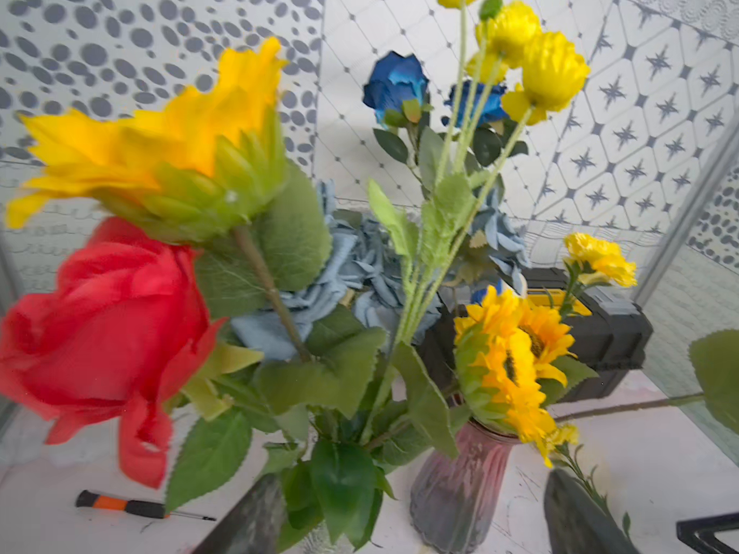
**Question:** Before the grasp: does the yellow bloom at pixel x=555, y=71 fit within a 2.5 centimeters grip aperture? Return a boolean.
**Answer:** false

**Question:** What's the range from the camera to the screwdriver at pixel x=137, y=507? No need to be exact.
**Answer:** 40 centimeters

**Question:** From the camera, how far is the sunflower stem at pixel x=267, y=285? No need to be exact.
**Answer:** 17 centimeters

